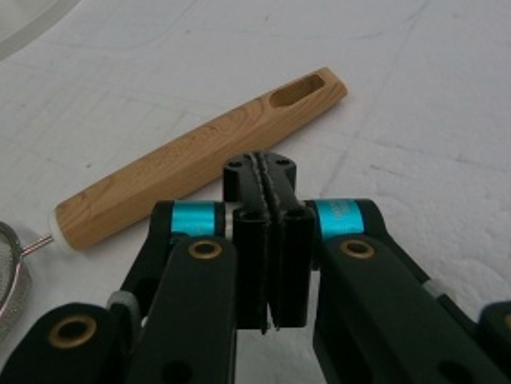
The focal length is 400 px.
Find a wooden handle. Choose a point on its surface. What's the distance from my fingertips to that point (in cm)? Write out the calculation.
Where the fingertips would meet: pixel (245, 193), depth ≈ 11.2 cm
Wooden handle: pixel (180, 166), depth ≈ 14.4 cm
Forward = object depth − fingertip depth = 14.4 − 11.2 = 3.2 cm
Right of the fingertips ≈ -2.1 cm
Down from the fingertips ≈ -0.8 cm
Distance = √(forward² + right² + down²) = √(3.2² + (-2.1)² + (-0.8)²) = 3.9 cm
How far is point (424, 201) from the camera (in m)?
0.122
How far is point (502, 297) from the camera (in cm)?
10.0
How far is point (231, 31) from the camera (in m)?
0.214
